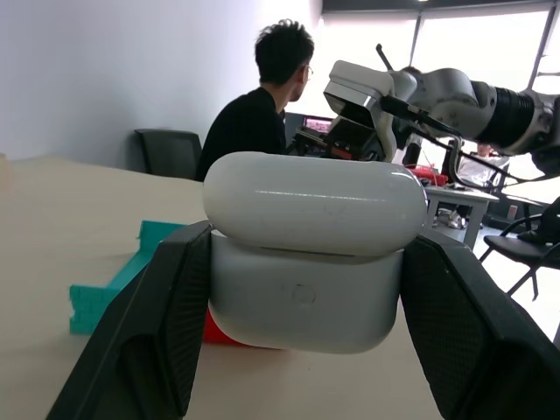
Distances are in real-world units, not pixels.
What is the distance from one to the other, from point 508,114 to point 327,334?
1.182ft

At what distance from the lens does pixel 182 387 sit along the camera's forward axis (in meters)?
0.07

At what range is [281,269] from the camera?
0.273ft

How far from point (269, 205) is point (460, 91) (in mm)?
320

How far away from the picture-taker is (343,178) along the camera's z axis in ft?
0.26

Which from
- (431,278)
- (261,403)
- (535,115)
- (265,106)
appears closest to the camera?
(431,278)

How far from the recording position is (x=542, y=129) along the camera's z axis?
349mm

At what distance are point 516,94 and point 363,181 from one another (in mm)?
366

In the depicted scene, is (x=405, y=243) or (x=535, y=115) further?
(x=535, y=115)

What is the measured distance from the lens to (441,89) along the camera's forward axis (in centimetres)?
32.1

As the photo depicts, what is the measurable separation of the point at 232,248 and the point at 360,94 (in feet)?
0.75

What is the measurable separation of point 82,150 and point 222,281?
3.040 feet

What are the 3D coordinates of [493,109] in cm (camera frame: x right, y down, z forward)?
(21.4, -10.2, 33.7)

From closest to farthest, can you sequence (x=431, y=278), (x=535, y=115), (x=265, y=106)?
(x=431, y=278), (x=535, y=115), (x=265, y=106)

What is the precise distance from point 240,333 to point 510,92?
1.266ft

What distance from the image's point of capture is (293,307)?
3.35 inches

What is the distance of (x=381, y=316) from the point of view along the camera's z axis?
3.37 inches

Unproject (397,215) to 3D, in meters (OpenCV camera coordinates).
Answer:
(0.026, 0.001, 0.076)

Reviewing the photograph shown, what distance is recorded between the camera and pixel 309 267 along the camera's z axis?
83 millimetres

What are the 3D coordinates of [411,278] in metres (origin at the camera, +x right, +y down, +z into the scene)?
(0.033, 0.017, 0.086)

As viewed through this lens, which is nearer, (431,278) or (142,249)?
(431,278)

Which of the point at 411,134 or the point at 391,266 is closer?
the point at 391,266

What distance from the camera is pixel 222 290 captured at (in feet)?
0.28
